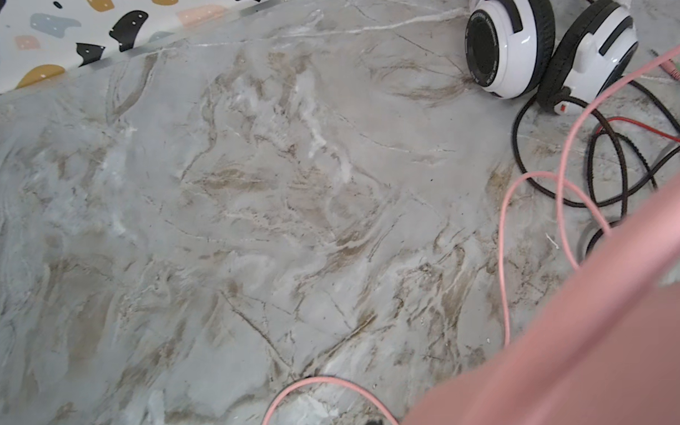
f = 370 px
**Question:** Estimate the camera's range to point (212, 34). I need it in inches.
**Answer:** 19 in

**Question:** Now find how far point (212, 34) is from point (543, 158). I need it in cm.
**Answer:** 40 cm

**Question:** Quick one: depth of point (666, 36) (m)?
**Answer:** 0.40 m

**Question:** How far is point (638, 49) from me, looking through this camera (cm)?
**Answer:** 40 cm

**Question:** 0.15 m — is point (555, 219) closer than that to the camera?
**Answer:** no

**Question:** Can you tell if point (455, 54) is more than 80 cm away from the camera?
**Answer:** no

